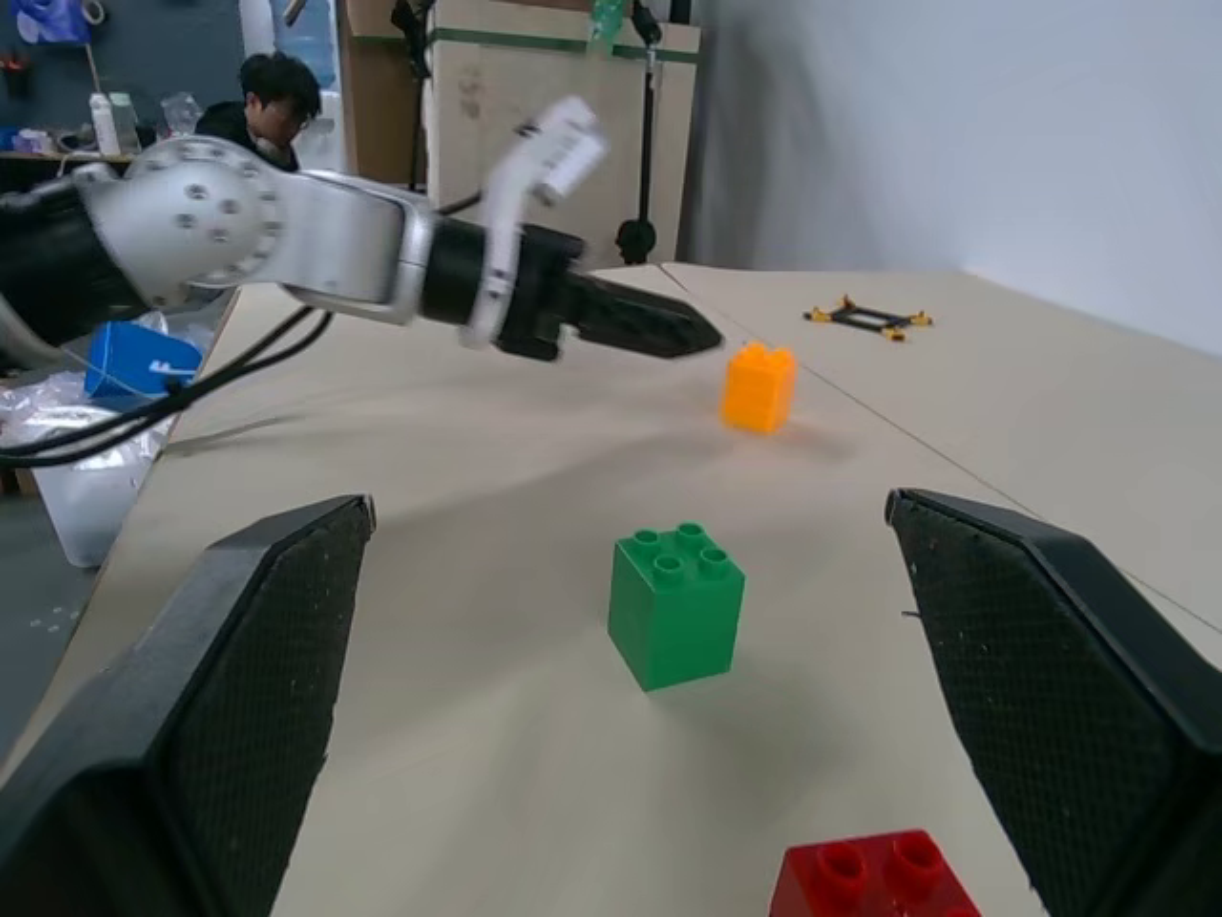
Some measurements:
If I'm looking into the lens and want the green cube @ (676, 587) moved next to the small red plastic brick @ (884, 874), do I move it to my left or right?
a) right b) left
b
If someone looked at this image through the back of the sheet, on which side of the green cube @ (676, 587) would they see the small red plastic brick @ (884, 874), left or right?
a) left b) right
a
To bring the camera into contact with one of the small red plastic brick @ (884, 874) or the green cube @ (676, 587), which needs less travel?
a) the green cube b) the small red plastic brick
b
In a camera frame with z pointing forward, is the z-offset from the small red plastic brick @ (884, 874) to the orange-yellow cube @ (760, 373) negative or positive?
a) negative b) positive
b
